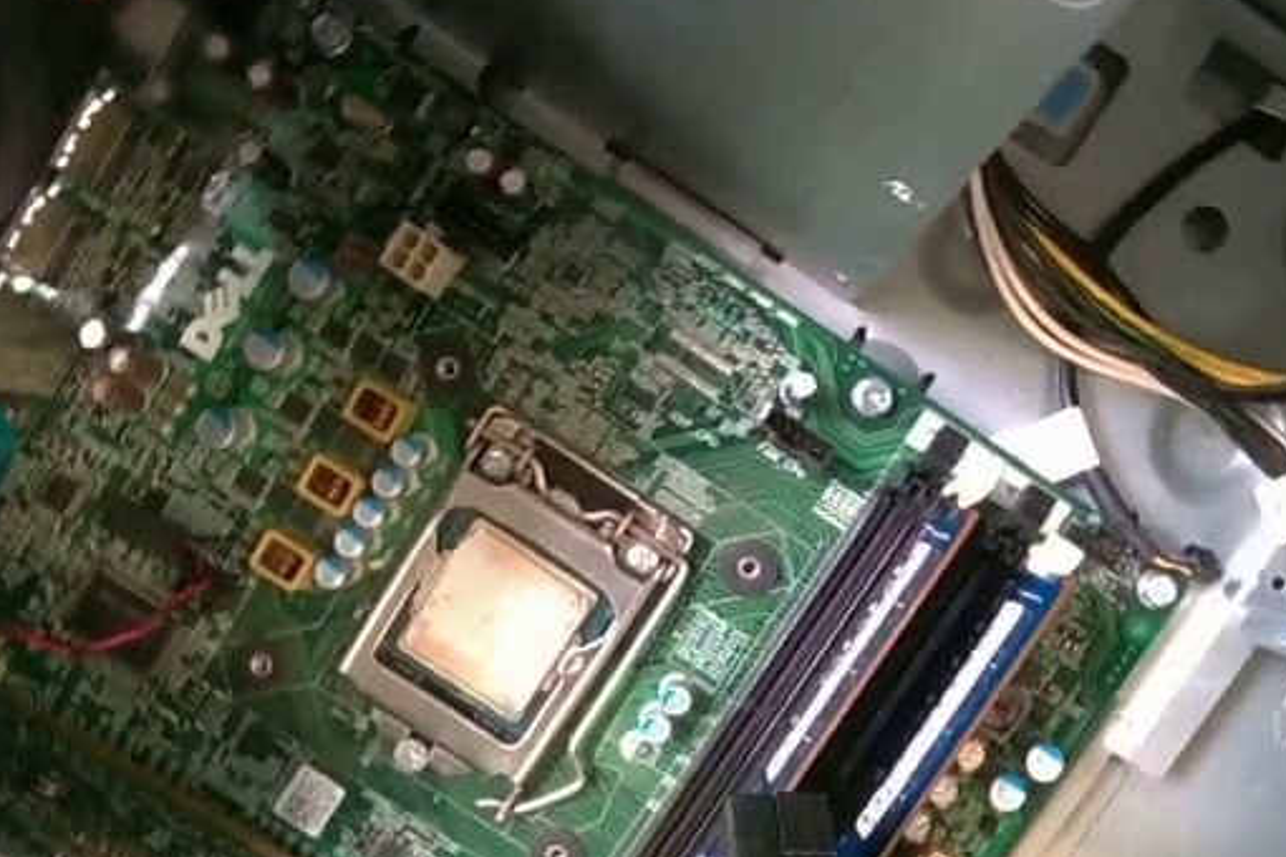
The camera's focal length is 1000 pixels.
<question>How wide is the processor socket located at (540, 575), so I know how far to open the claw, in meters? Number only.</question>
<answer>0.051</answer>
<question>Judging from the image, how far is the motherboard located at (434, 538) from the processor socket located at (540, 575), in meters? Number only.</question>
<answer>0.023</answer>
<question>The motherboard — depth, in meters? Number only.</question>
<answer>0.205</answer>
